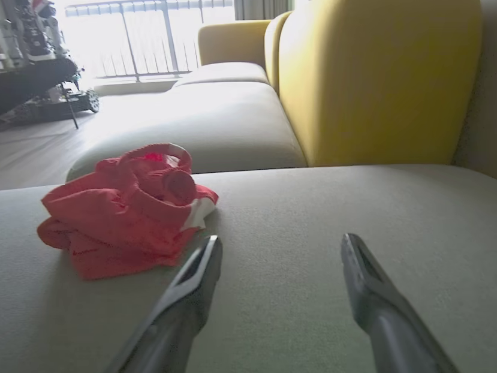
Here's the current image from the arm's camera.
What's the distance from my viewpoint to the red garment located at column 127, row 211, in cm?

25

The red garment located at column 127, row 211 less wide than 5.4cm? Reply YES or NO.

NO

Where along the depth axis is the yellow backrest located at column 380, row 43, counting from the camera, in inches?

20

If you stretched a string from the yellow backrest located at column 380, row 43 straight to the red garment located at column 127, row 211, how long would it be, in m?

0.48

